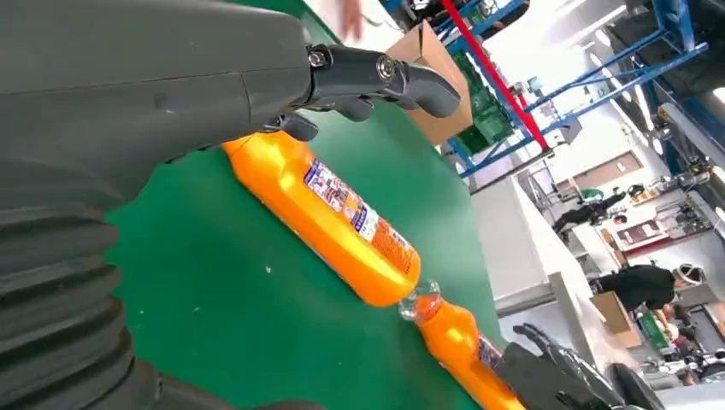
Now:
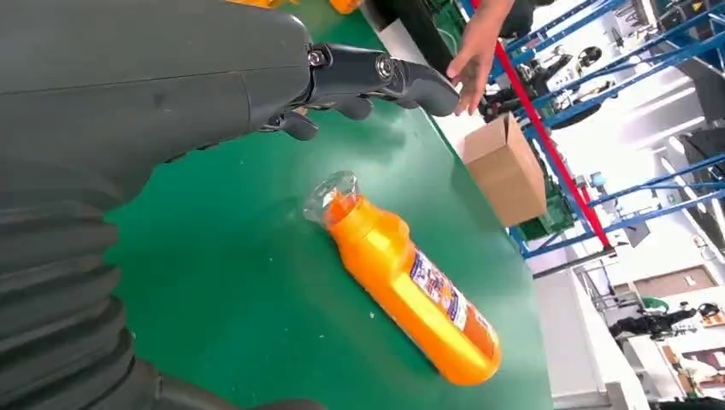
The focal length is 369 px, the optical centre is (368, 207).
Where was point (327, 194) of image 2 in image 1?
hidden
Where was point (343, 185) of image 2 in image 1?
hidden
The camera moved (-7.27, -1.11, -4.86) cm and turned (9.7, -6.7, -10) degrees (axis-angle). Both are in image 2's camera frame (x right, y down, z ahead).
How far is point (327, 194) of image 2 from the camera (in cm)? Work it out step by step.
Match in image 1: hidden, so can't triangulate
Depth by eye ~ 37.3 cm
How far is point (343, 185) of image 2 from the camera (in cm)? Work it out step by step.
Match in image 1: hidden, so can't triangulate
Depth by eye ~ 38.0 cm
